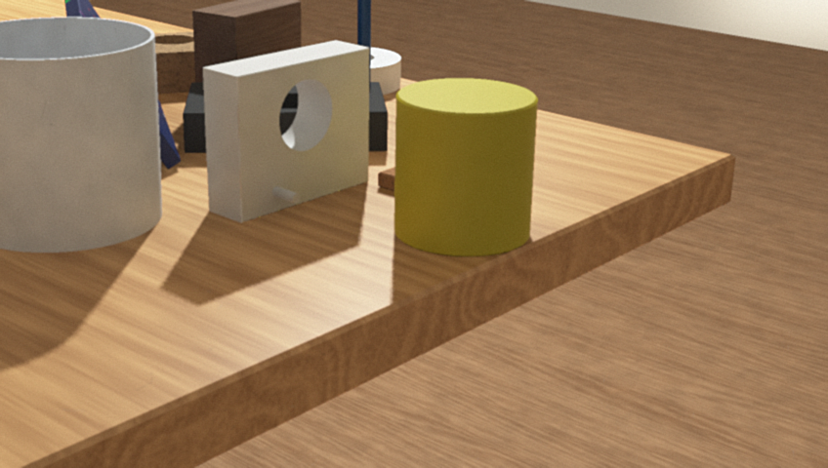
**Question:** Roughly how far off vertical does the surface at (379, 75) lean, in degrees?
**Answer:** About 0 degrees.

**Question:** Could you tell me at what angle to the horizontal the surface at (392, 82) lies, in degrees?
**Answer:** About 90 degrees.

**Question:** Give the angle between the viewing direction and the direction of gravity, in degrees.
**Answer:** About 69 degrees.

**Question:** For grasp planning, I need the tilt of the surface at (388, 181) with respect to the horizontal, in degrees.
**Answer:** About 90 degrees.

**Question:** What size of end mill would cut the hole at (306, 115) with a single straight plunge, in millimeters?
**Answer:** About 35 millimetres.

